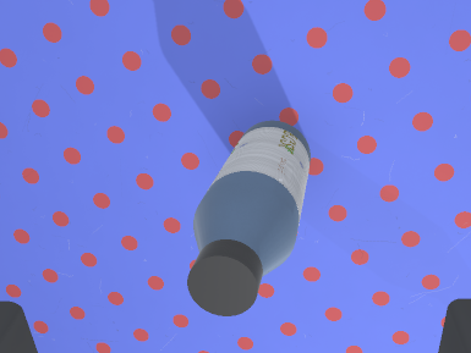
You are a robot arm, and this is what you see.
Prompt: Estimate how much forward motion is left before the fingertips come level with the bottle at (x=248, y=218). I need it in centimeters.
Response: 11.1 centimetres

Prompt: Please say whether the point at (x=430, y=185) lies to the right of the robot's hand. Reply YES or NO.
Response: YES

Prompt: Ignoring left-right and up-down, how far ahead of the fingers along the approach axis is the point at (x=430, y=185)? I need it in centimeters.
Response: 21.6 centimetres

